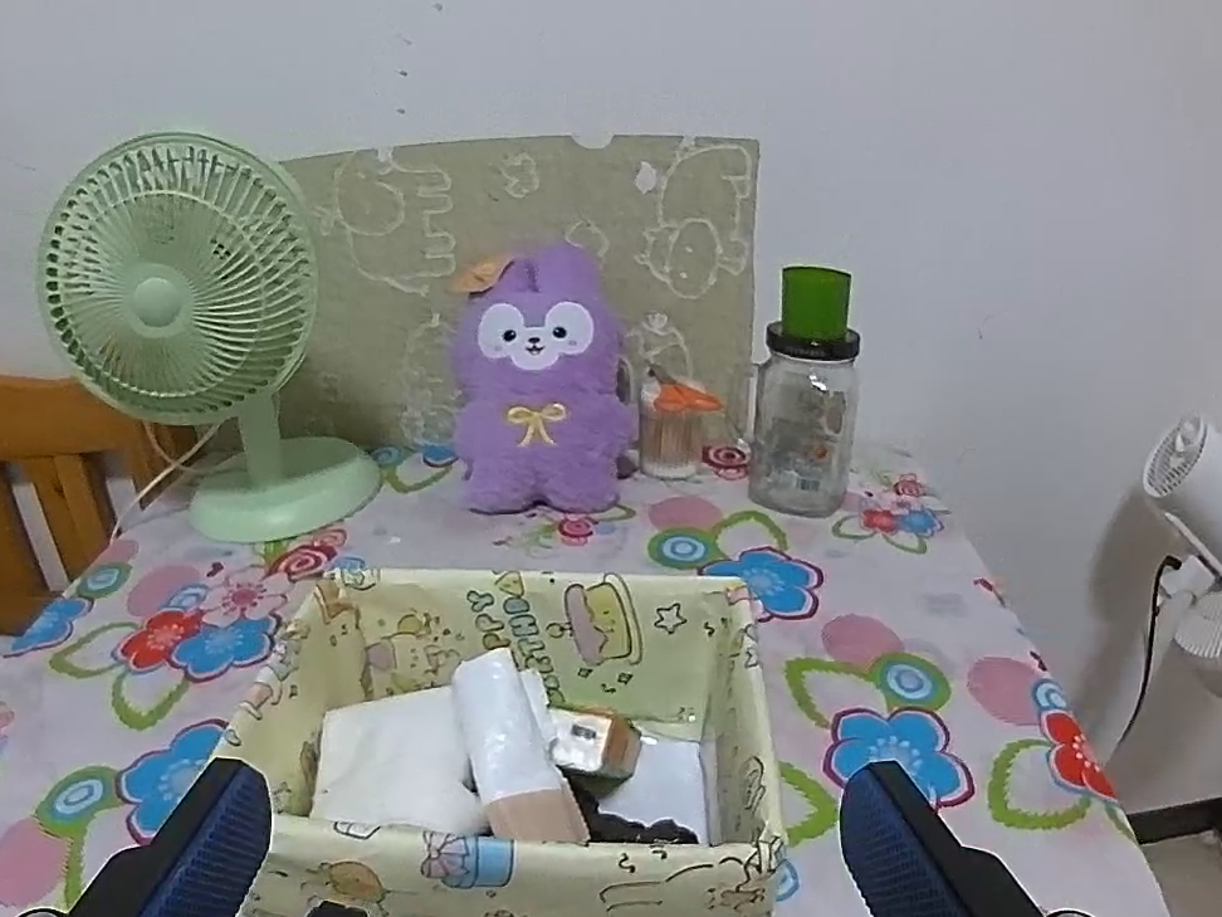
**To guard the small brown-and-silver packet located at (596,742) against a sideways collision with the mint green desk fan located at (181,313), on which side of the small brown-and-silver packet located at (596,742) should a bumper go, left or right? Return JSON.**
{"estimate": "left"}

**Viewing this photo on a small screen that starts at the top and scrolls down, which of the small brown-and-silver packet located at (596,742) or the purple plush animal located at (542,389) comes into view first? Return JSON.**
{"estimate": "the purple plush animal"}

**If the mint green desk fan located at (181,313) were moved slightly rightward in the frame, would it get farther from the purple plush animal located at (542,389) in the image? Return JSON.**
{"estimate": "no"}

